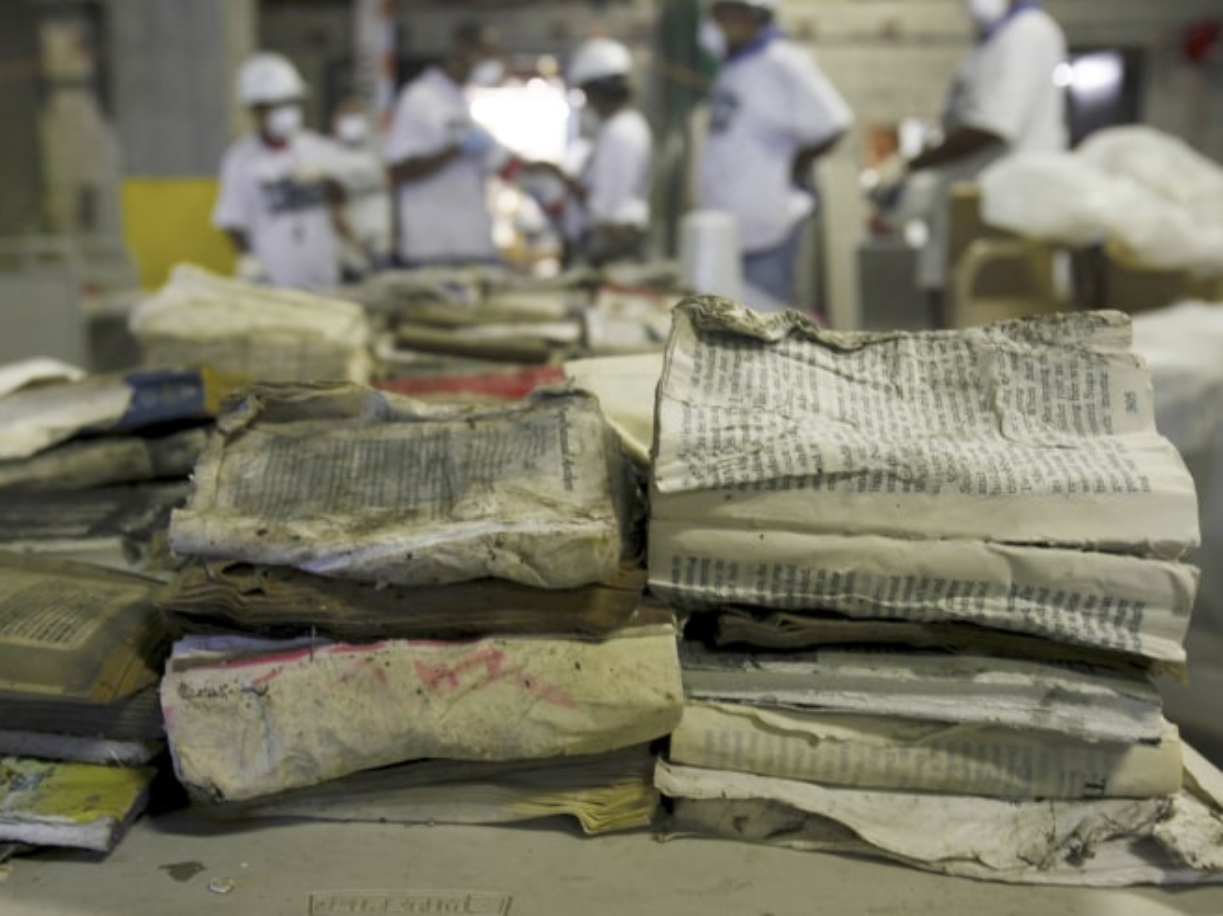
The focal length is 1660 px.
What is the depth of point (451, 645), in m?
2.59
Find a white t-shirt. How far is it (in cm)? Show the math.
Location: (1004, 112)
Edges: (918, 280), (1048, 15)
Size in pixels = sqrt((1048 - 918)^2 + (280 - 15)^2) = 295 px
True size ≈ 88.1 cm
Distance from the camera = focal length * true size / size in pixels = 1660 * 88.1 / 295 = 495.7 cm
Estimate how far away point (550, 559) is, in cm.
256.0
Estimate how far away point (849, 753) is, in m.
2.59
